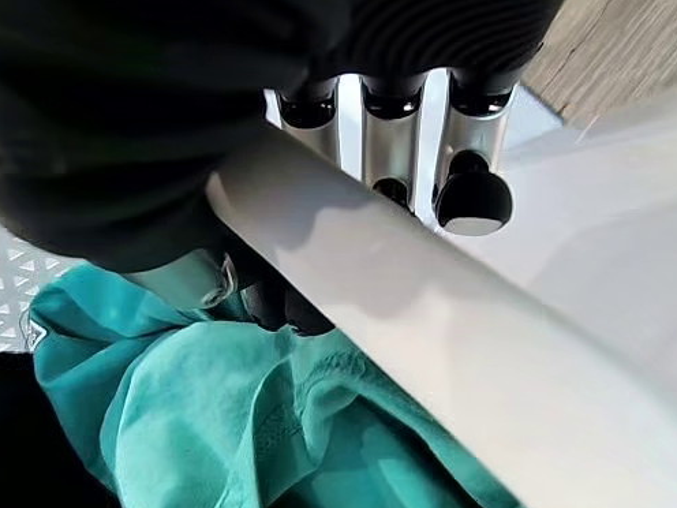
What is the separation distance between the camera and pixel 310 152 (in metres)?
0.080

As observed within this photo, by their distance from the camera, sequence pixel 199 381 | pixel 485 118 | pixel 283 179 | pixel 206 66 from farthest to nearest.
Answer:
1. pixel 199 381
2. pixel 485 118
3. pixel 283 179
4. pixel 206 66

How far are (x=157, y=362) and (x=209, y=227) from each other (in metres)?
0.087

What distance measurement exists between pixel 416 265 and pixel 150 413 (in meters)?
0.118

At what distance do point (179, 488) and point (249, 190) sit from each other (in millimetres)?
99

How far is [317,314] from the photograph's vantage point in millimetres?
99

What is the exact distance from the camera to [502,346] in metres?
0.059

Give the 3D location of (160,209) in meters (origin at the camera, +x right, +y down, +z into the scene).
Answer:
(-0.028, -0.007, 0.070)

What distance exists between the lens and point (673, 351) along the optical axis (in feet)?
0.499

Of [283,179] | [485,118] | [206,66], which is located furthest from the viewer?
[485,118]

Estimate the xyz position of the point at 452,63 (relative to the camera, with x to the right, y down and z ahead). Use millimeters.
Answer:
(19, -32, 76)

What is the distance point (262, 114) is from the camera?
0.069 m

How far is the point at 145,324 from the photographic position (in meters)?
0.174

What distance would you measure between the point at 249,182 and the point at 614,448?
70 mm

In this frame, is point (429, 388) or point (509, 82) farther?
point (509, 82)

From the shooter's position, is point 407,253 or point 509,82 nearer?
point 407,253

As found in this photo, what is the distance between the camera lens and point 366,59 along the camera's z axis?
0.231 ft

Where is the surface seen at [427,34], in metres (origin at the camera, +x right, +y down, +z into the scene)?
(0.013, -0.032, 0.068)

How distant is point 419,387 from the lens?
2.52 inches

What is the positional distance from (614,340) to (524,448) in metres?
0.149

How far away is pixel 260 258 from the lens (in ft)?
0.294

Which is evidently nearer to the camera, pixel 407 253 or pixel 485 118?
pixel 407 253
